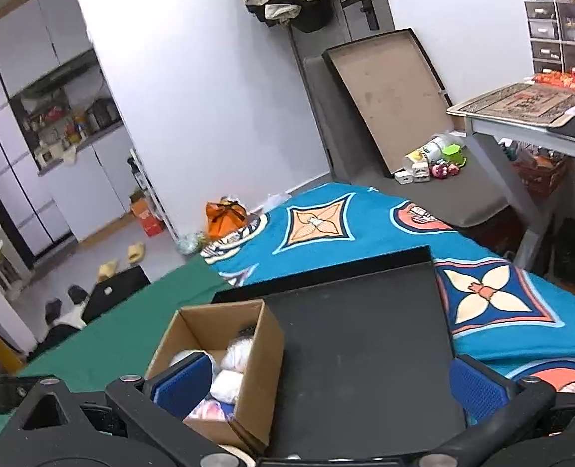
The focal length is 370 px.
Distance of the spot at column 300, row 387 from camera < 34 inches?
Yes.
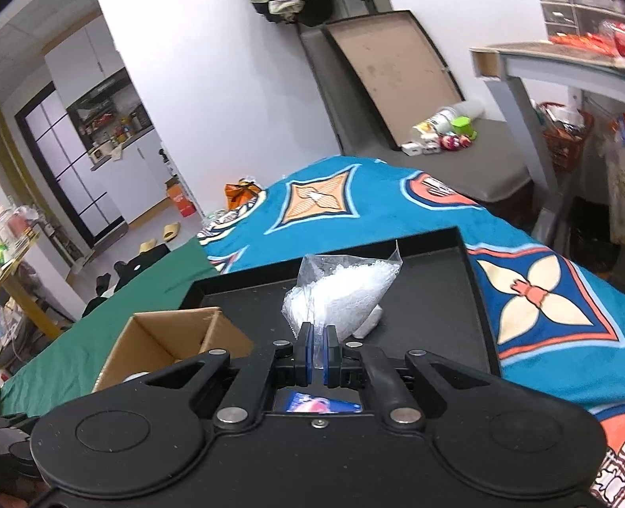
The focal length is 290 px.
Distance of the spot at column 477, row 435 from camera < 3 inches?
Yes.
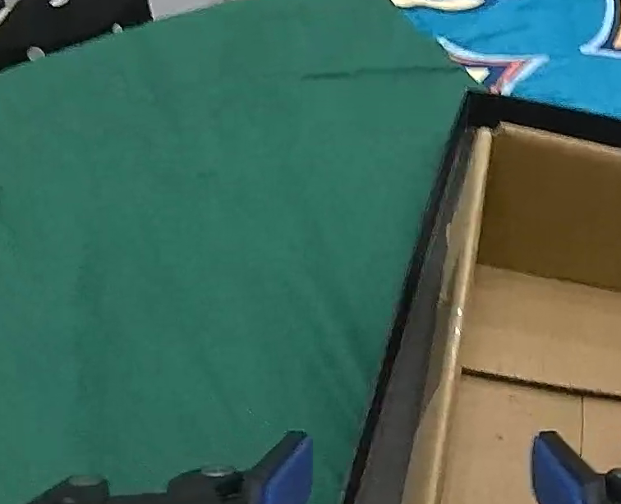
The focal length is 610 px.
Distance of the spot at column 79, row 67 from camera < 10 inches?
No.
